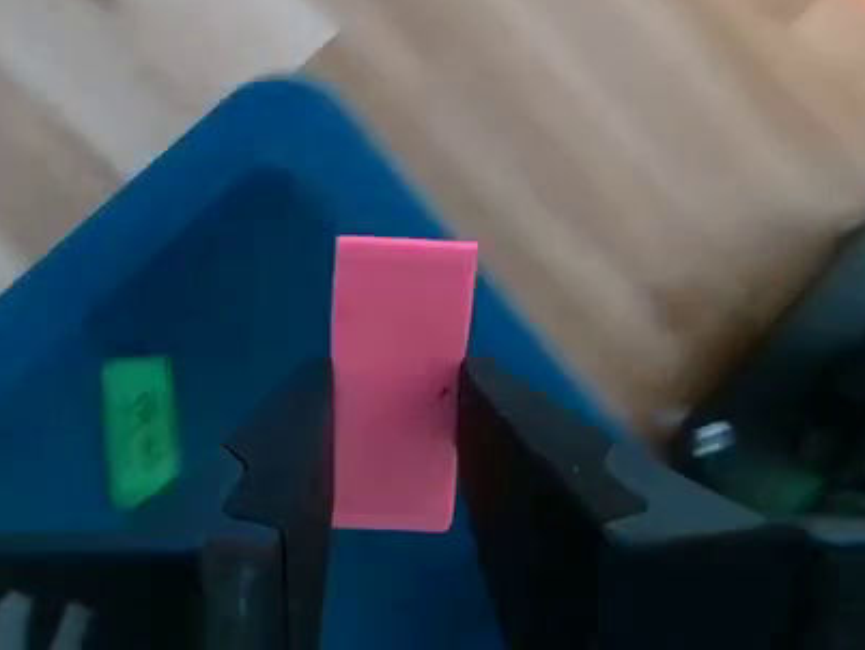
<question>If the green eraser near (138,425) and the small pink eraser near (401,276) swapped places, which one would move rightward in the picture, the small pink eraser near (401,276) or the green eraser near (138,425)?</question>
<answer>The green eraser.</answer>
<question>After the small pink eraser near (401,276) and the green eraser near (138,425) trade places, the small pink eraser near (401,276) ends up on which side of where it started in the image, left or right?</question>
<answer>Left.</answer>
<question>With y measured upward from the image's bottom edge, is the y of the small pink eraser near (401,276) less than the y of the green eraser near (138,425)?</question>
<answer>No.</answer>
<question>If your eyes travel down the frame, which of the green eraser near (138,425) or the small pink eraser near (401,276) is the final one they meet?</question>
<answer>The green eraser.</answer>
